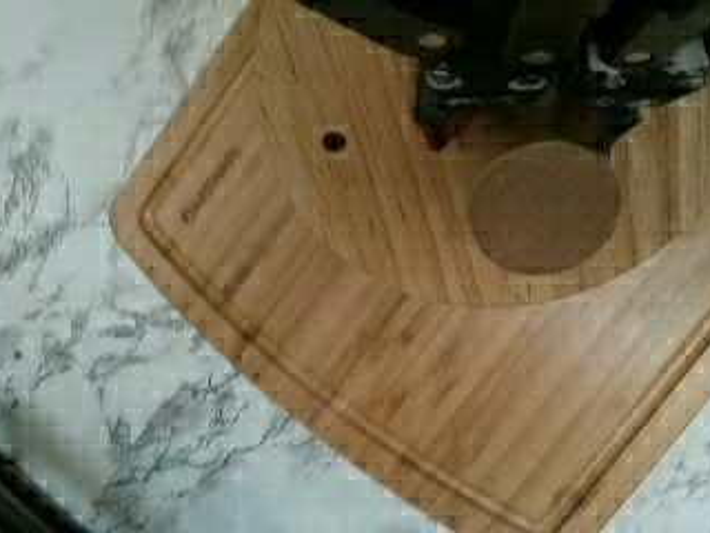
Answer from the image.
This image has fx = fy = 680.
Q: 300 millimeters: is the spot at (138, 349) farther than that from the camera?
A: Yes
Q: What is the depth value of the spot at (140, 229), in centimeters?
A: 37.0 centimeters
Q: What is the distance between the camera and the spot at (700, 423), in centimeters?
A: 31.2 centimeters
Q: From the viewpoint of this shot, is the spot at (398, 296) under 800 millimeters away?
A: Yes
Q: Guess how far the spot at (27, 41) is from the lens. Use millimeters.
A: 409 millimeters
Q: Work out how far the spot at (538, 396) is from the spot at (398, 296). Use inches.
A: 3.2 inches
